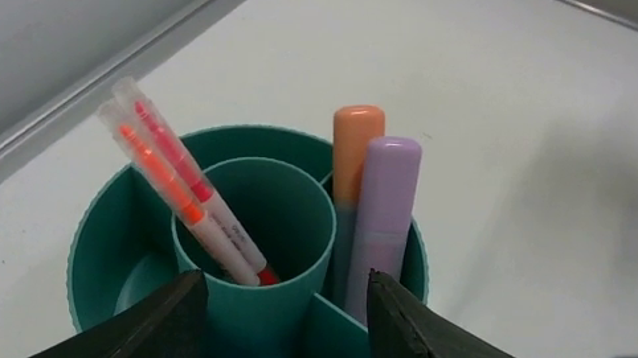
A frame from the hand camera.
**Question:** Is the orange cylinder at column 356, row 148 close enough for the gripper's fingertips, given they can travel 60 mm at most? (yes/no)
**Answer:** No

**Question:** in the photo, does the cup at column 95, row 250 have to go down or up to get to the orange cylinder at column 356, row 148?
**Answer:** Up

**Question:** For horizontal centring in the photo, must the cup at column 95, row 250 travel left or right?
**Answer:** Right

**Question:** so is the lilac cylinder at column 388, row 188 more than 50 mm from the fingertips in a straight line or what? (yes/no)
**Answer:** Yes

